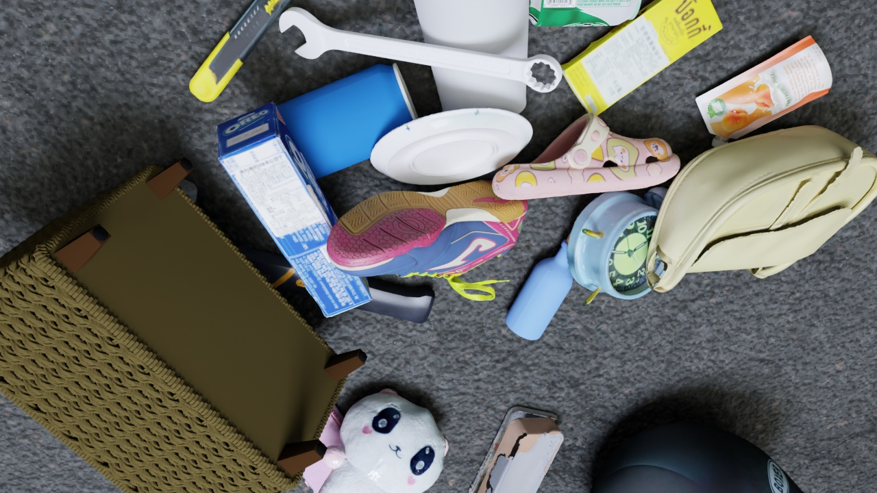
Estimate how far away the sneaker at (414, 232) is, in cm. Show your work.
Edge pixels: (347, 212), (512, 247)
Physical size parallel to the image plane ≈ 16.6 cm
Size in the image = √((512 − 347)² + (247 − 212)²) = 169 px
Focal length ≈ 630 px
Distance = focal length × physical size / size in the image = 630 × 16.6 / 169 = 61.9 cm
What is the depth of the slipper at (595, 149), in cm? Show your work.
Edge pixels: (492, 178), (680, 161)
Physical size parallel to the image plane ≈ 19.1 cm
Size in the image = √((680 − 492)² + (178 − 161)²) = 189 px
Distance = focal length × physical size / size in the image = 630 × 19.1 / 189 = 63.7 cm
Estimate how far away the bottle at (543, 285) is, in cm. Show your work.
Edge pixels: (566, 242), (512, 332)
Physical size parallel to the image plane ≈ 12.1 cm
Size in the image = √((566 − 512)² + (332 − 242)²) = 105 px
Distance = focal length × physical size / size in the image = 630 × 12.1 / 105 = 72.6 cm
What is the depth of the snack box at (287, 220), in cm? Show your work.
Edge pixels: (238, 115), (347, 311)
Physical size parallel to the image plane ≈ 21.0 cm
Size in the image = √((347 − 238)² + (311 − 115)²) = 224 px
Distance = focal length × physical size / size in the image = 630 × 21.0 / 224 = 59.1 cm
